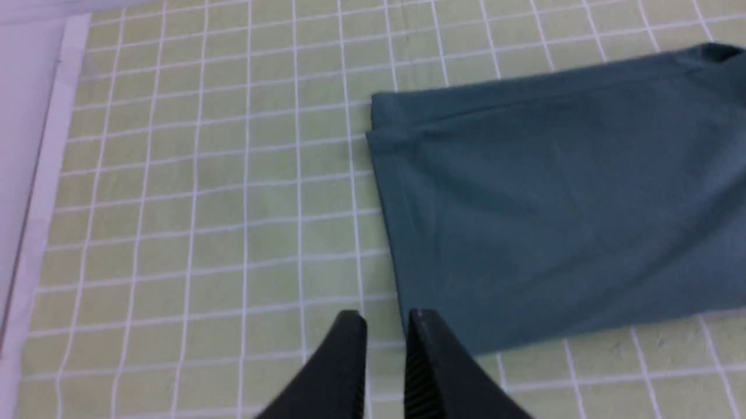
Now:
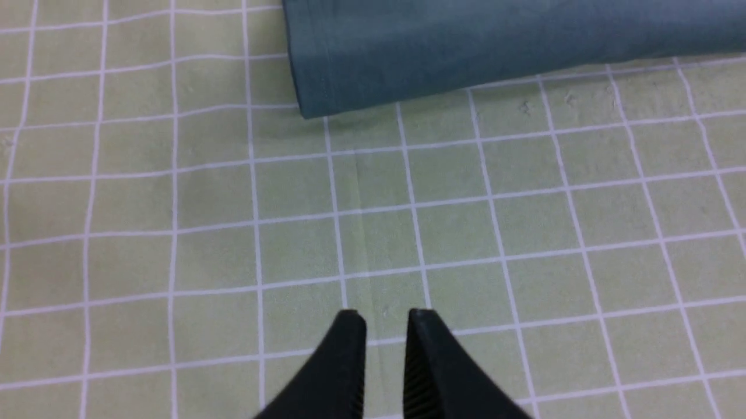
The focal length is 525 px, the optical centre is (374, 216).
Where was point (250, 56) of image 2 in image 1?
[365, 297]
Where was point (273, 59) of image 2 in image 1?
[384, 299]
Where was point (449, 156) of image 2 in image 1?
[547, 400]
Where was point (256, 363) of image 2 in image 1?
out of view
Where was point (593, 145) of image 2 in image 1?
[687, 389]
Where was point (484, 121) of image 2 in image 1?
[579, 362]
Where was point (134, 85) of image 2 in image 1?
[270, 326]
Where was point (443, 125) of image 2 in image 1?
[539, 367]
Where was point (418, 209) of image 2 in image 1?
out of view
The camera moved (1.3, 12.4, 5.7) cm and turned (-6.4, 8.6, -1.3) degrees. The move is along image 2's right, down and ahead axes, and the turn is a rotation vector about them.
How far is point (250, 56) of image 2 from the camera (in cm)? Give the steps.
In image 1: (365, 297)
Lens distortion: small
Corrected for the turn = (365, 297) rotated by (6.4, -8.6, 1.3) degrees = (285, 237)
Shift in y = 237 - 56 = 181 px
Pixels from centre = 237 - 216 = 21 px
Depth = (focal length * move down - pixels from centre * move ahead) / shift = (525 * 12.4 - 21 * 5.7) / 181 = (6510 - 119.7) / 181 = 6390.3 / 181 = 35.3 cm
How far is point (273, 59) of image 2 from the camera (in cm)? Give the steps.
In image 1: (384, 299)
Lens distortion: small
Corrected for the turn = (384, 299) rotated by (6.4, -8.6, 1.3) degrees = (304, 239)
Shift in y = 239 - 59 = 180 px
Pixels from centre = 239 - 216 = 23 px
Depth = (focal length * move down - pixels from centre * move ahead) / shift = (525 * 12.4 - 23 * 5.7) / 180 = (6510 - 131.1) / 180 = 6378.9 / 180 = 35.4 cm
